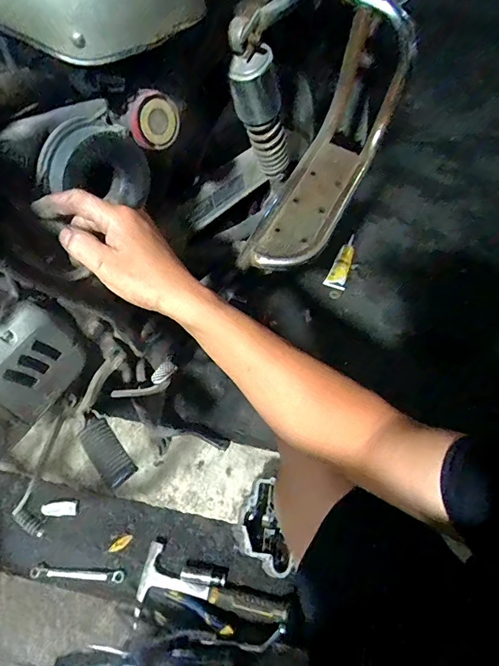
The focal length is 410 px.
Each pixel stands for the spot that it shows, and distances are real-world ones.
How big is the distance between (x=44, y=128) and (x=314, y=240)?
36.3 centimetres

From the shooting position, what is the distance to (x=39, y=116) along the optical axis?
0.362m

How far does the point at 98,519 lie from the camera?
76.7cm

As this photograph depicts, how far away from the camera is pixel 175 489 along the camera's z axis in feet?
2.641

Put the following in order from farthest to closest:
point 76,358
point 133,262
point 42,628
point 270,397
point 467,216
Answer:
point 467,216
point 42,628
point 76,358
point 270,397
point 133,262

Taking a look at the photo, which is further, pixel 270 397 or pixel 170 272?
pixel 270 397

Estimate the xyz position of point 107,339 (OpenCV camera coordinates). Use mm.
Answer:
(-196, 8, 566)

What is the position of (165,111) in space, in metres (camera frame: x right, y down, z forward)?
(-0.083, -0.219, 0.406)

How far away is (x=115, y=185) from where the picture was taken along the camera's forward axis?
0.427m

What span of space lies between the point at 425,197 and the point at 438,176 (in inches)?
2.40

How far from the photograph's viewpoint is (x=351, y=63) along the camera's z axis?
0.733 m

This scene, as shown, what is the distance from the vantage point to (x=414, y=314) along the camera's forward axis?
3.537ft

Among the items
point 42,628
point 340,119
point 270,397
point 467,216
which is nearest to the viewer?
point 270,397

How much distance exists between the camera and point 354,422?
379mm

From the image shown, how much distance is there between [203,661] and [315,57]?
3.167 feet

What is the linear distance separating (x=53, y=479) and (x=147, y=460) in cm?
18.2

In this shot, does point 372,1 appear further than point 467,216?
No

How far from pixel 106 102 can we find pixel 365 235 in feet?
3.297

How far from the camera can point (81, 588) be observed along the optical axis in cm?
71.2

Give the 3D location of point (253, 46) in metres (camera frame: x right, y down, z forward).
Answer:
(0.004, -0.325, 0.466)

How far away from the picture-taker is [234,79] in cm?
50.3

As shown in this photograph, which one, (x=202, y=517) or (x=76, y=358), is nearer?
(x=76, y=358)

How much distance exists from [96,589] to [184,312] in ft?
2.021
